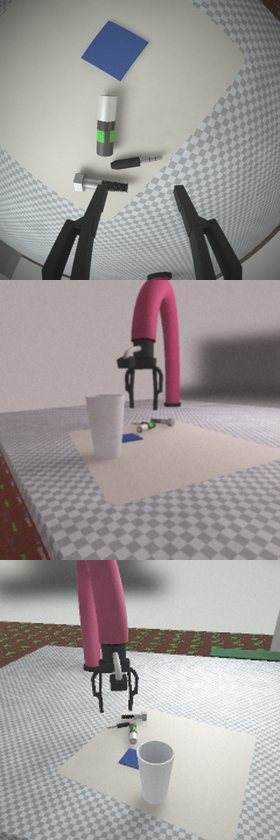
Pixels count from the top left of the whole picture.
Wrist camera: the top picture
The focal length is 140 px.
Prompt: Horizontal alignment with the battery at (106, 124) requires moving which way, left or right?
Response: Looks like left.

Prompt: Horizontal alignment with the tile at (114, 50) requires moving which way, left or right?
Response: Looks like left.

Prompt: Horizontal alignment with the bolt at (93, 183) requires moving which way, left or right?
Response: Looks like left.

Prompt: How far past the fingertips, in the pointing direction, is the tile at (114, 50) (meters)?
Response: That'd be 0.047 meters.

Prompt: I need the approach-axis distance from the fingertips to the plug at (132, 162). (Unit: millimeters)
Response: The plug at (132, 162) is 39 millimeters ahead.

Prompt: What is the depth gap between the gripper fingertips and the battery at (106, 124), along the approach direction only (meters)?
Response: 0.029 meters ahead.

